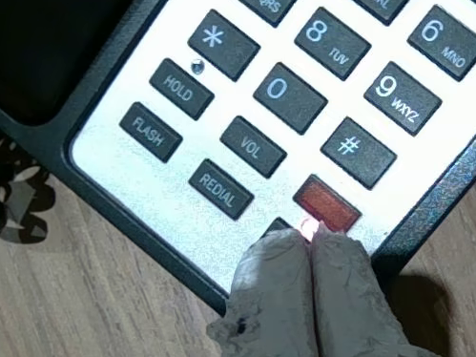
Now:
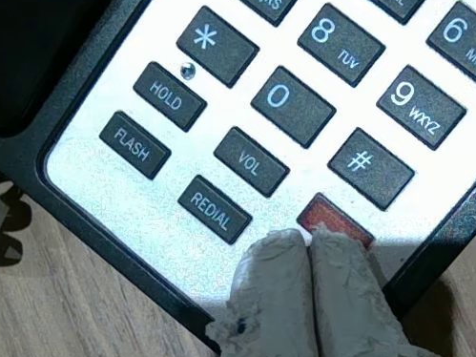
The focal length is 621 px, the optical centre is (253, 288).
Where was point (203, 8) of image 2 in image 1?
[211, 11]
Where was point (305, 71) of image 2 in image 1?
[301, 66]
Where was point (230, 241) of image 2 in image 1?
[234, 216]
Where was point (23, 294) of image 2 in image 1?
[48, 268]
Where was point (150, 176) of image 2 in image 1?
[164, 159]
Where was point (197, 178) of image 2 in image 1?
[206, 161]
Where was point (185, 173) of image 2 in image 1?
[195, 157]
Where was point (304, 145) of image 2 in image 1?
[300, 132]
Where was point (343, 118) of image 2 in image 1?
[334, 108]
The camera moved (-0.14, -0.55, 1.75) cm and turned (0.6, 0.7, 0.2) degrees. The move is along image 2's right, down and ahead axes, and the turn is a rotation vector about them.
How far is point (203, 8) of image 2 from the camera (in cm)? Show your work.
In image 1: (211, 11)
Lens distortion: small
With the camera's turn undone = (211, 11) rotated by (-0.6, -0.7, -0.2) degrees = (203, 19)
Disparity in y = 19 - 8 = 11 px
Pixels from centre = 19 - 288 = -269 px
Depth = (focal length · move down - pixels from centre · move ahead) / disparity = (621 · (-0.55) - (-269) · 1.75) / 11 = (-341.55 - (-470.75)) / 11 = 129.2 / 11 = 11.7 cm
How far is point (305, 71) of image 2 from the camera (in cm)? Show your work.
In image 1: (301, 66)
Lens distortion: small
With the camera's turn undone = (301, 66) rotated by (-0.6, -0.7, -0.2) degrees = (292, 73)
Disparity in x = 292 - 305 = -13 px
Pixels from centre = 292 - 253 = 39 px
Depth = (focal length · move right - pixels from centre · move ahead) / disparity = (621 · (-0.14) - 39 · 1.75) / (-13) = (-86.94 - 68.25) / (-13) = -155.19 / (-13) = 11.9 cm
